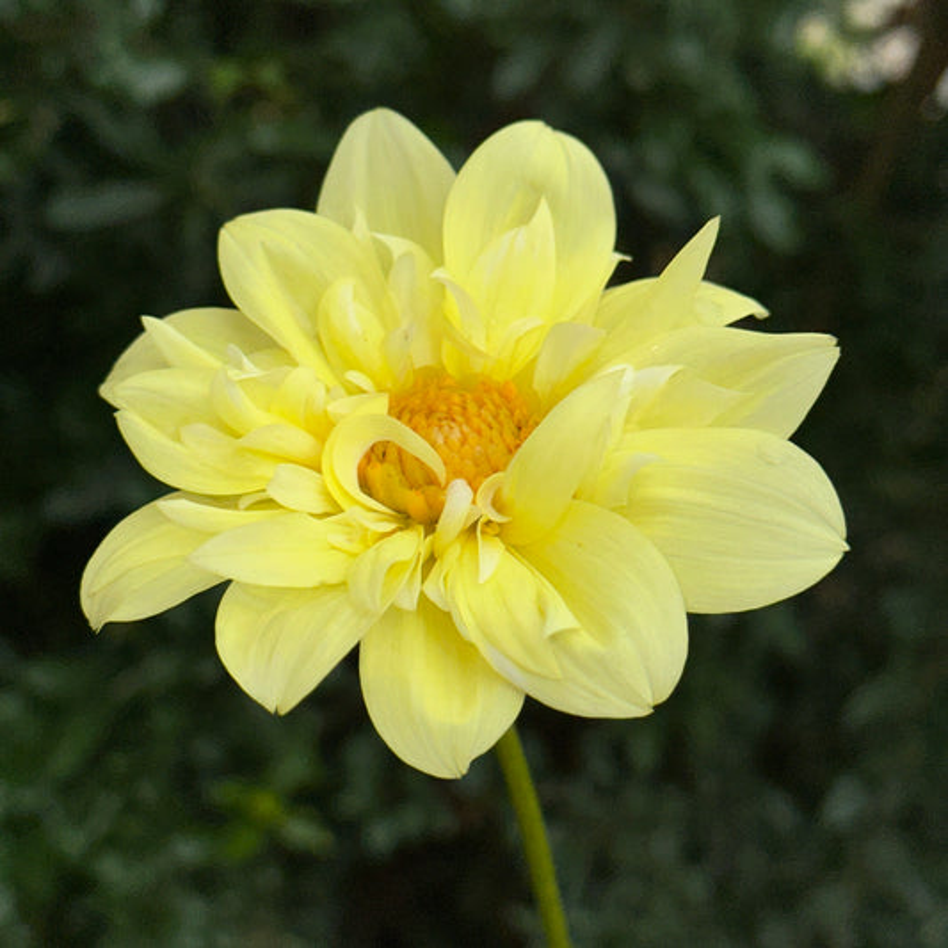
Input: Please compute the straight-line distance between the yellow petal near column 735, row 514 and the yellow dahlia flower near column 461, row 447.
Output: Around 42 millimeters.
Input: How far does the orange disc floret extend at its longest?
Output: Around 25 millimeters.
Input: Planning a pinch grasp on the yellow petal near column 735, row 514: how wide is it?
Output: Around 24 millimeters.
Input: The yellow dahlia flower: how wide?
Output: Around 90 millimeters.
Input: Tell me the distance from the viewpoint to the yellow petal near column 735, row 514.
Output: Around 231 millimeters.
